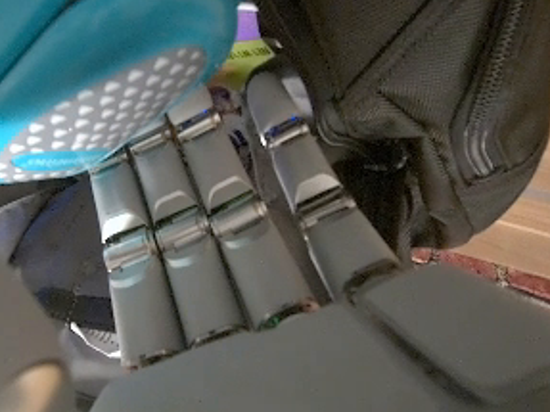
The camera is separated from pixel x=368, y=163 by twenty-four centimetres.
The camera is separated from pixel x=376, y=52 by sixteen centimetres.
The camera is separated from pixel x=527, y=196 by fifty-one centimetres.
